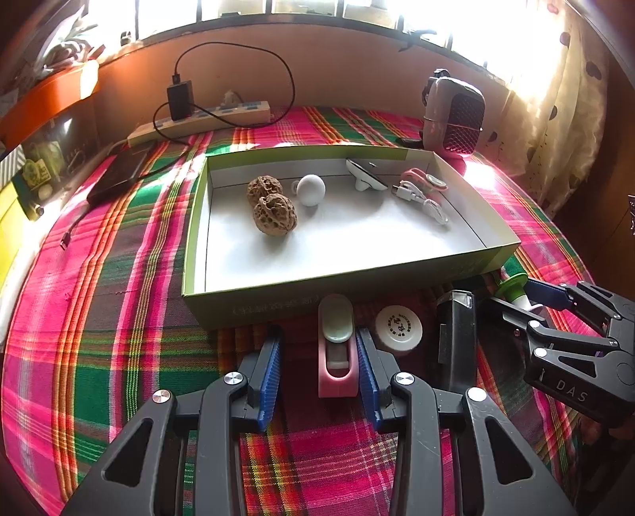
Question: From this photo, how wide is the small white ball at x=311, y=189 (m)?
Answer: approx. 0.025 m

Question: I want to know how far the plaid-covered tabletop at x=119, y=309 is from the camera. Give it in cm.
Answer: approx. 12.5 cm

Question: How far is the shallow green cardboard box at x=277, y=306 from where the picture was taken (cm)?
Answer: approx. 12.0 cm

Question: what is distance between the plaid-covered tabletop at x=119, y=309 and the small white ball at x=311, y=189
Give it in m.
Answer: approx. 0.170 m

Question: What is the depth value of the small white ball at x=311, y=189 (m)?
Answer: approx. 0.185 m

